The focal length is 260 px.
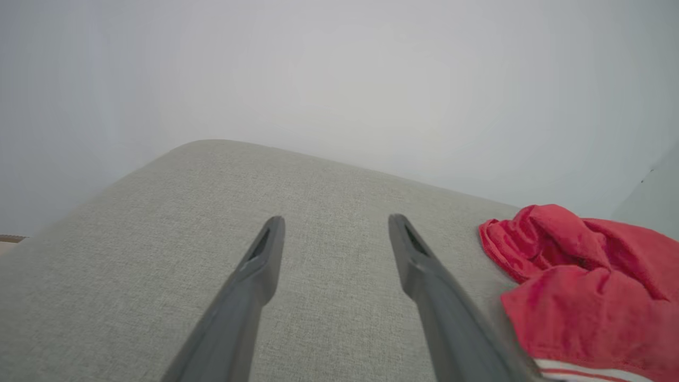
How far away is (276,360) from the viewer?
0.600ft

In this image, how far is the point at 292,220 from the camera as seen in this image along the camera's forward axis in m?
0.301

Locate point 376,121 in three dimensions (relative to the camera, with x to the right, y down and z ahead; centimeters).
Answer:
(8.7, -13.7, 58.0)

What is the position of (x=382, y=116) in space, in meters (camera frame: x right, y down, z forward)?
(0.098, -0.148, 0.573)

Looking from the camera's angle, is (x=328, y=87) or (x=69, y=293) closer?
(x=69, y=293)

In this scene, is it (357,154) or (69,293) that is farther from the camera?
(357,154)

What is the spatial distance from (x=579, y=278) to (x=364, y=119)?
45.3 centimetres

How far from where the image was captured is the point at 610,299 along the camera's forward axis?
7.59 inches

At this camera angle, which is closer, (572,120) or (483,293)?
(483,293)

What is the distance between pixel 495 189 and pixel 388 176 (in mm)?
379

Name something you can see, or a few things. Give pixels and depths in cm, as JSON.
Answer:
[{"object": "garment", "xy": [583, 286], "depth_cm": 20.4}]

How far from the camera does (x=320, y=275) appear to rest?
24.3cm

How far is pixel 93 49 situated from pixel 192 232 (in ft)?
1.940

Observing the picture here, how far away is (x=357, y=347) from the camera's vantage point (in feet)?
0.647

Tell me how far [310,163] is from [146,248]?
254 mm

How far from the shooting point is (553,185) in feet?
2.060

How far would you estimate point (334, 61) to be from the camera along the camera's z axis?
20.59 inches

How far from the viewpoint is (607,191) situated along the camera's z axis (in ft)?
2.052
